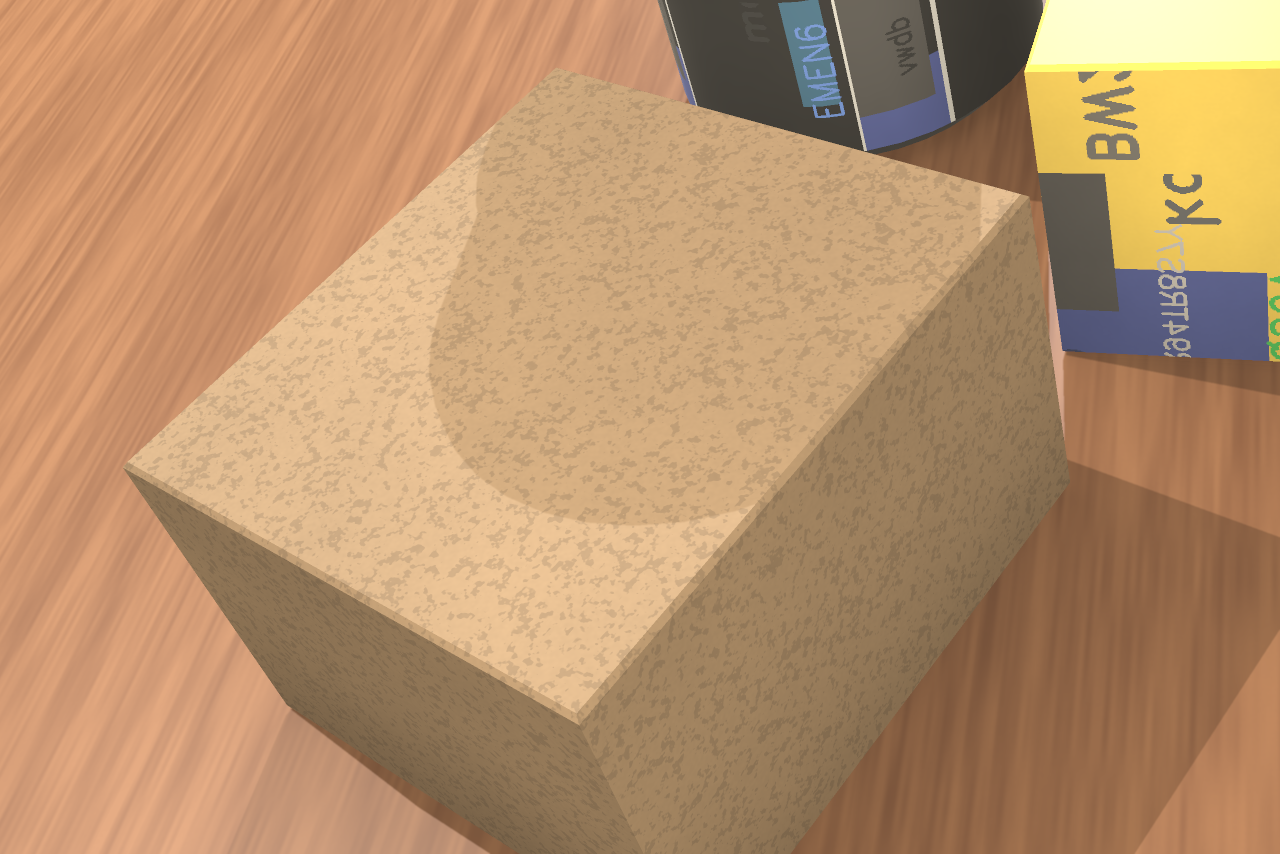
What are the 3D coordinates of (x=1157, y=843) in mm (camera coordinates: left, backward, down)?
(-71, -248, 57)

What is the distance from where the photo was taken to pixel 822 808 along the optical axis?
26.4 cm

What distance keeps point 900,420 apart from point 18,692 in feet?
0.577

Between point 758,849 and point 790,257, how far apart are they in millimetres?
84

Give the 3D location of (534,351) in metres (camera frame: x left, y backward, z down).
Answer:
(0.015, -0.256, -0.011)

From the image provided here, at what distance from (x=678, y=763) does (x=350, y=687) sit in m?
0.062

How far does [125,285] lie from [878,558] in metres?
0.220

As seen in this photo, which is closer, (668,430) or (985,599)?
(668,430)

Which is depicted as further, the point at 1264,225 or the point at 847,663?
the point at 1264,225

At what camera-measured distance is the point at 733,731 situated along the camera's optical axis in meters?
0.237

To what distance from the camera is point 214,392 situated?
0.882ft

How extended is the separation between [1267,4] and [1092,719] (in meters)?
0.109

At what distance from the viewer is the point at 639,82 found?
407mm

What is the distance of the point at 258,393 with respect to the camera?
0.872 ft

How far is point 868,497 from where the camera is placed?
0.245 metres

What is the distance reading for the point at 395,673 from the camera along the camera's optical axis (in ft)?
0.808

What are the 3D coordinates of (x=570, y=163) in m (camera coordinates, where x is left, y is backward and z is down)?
(0.011, -0.285, -0.042)

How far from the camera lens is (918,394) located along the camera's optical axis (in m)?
0.246

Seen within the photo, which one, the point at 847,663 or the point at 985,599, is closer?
the point at 847,663

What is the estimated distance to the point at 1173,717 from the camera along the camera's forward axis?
0.855 ft

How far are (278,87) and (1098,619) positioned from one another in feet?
0.856
